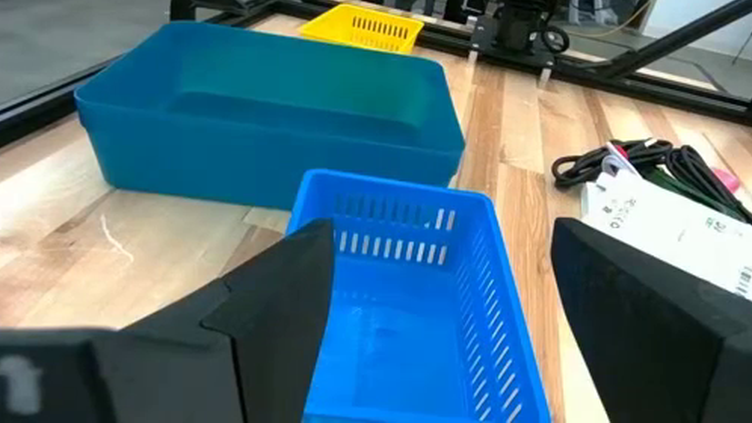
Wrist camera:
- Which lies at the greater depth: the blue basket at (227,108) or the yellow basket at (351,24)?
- The yellow basket
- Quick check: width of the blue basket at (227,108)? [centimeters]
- 25.5 centimeters
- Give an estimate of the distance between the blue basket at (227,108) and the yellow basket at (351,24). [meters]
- 0.259 meters
